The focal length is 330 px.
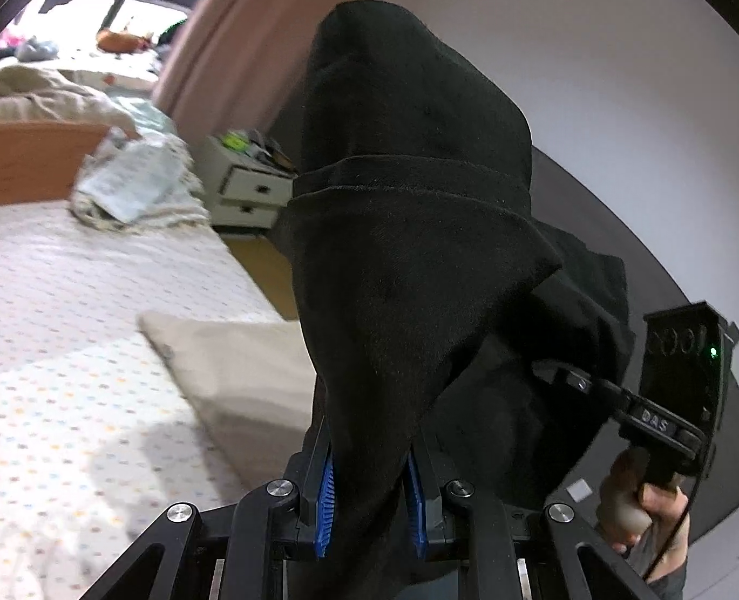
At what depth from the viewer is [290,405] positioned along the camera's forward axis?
17.34 inches

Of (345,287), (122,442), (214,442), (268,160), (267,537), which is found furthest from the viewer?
(268,160)

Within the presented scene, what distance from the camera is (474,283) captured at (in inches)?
3.66

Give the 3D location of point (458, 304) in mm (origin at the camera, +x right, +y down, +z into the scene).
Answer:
(25, 1, 91)

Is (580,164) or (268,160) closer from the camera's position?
(580,164)

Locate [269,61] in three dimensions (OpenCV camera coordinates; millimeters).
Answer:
(-468, -1166, 1248)

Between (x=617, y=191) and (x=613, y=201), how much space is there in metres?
0.047

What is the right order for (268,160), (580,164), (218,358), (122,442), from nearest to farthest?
(122,442)
(218,358)
(580,164)
(268,160)

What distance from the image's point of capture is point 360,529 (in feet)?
0.291

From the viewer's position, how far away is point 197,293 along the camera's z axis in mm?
556

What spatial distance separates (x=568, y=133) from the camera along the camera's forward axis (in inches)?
39.67

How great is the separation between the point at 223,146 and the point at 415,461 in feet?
5.318

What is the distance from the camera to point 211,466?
0.344 metres

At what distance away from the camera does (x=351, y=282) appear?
0.305 ft

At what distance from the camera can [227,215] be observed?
4.472 ft

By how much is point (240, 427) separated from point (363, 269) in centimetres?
36.8

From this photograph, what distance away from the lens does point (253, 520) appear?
0.206 ft

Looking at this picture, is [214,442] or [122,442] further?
[214,442]

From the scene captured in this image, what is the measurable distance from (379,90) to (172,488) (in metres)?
0.414

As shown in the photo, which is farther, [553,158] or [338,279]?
[553,158]

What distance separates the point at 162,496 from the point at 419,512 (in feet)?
1.180

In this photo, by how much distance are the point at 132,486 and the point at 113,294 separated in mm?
321

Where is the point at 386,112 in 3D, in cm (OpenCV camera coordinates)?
(0.5, -6.0, 9.4)
